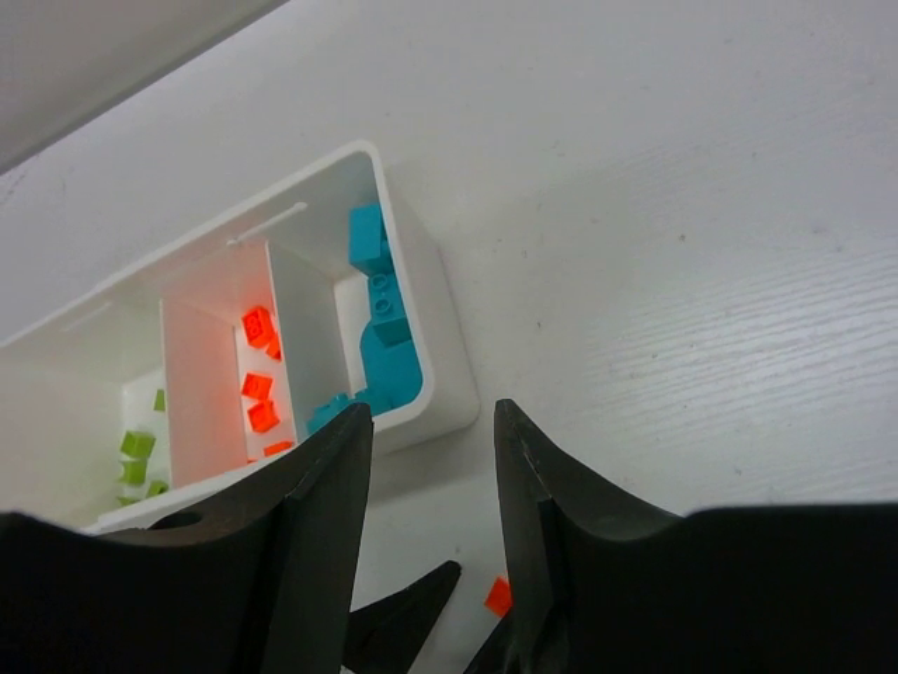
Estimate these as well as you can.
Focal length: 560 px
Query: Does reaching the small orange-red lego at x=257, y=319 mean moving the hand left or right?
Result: left
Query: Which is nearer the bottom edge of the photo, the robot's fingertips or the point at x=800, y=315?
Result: the robot's fingertips
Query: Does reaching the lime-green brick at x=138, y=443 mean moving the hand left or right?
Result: left
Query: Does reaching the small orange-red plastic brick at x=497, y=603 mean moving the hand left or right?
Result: right
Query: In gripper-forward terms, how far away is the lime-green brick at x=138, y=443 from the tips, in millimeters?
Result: 118 millimeters
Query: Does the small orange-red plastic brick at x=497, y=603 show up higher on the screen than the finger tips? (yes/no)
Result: no
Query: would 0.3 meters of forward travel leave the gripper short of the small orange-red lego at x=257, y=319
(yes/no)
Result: no
